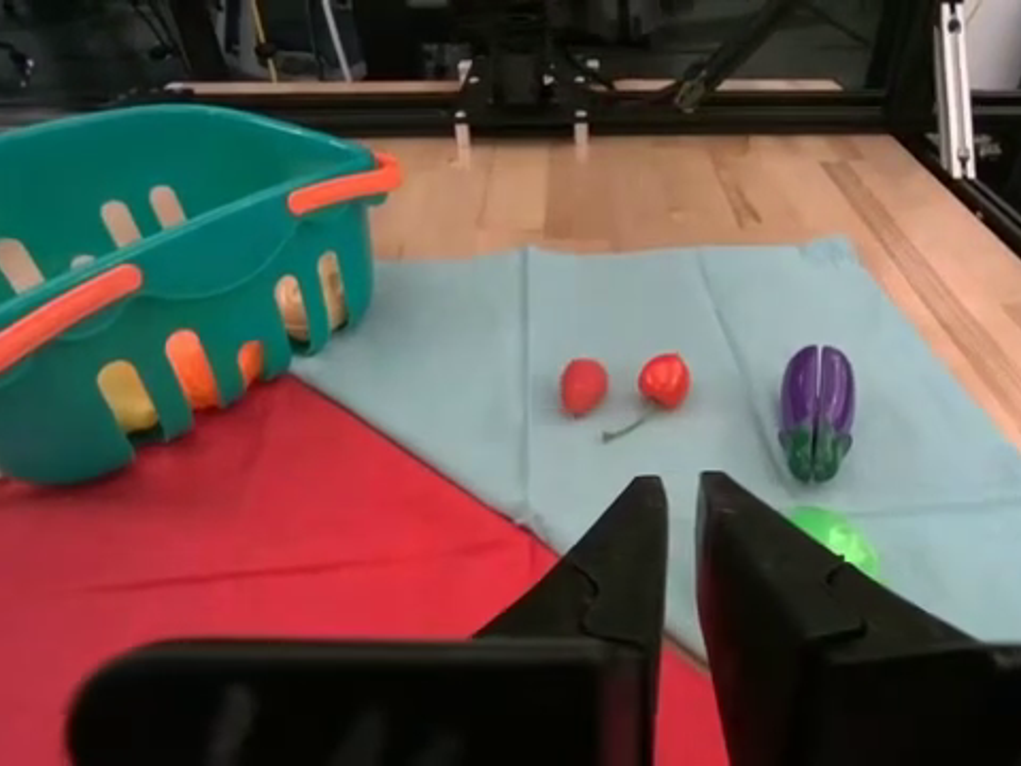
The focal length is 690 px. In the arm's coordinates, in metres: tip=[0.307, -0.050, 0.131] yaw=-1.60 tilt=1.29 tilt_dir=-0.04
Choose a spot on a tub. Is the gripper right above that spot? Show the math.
Tub: pixel (130, 288)
Going straight down, the gripper lands: below the picture
Error right in the picture ≈ -0.184 m
Error up in the picture ≈ 0.143 m
Picture right, in the arm's axes = (cos(yaw), sin(yaw)) = (cos(-1.60), sin(-1.60)) = (-0.029, -1.000)
Picture up, in the arm's axes = (-sin(yaw), cos(yaw)) = (1.000, -0.029)
Move = error right × picture right + error up × picture up = -0.184 × (-0.029, -1.000) + 0.143 × (1.000, -0.029) = (0.148, 0.180) m
Goal = tip + move = (0.307, -0.050) + (0.148, 0.180) = (0.455, 0.130) m
Length of the move = √(0.148² + 0.180²) = 0.233 m
Lined up (within 0.02 m)? 0.233 ≥ 0.02, so no
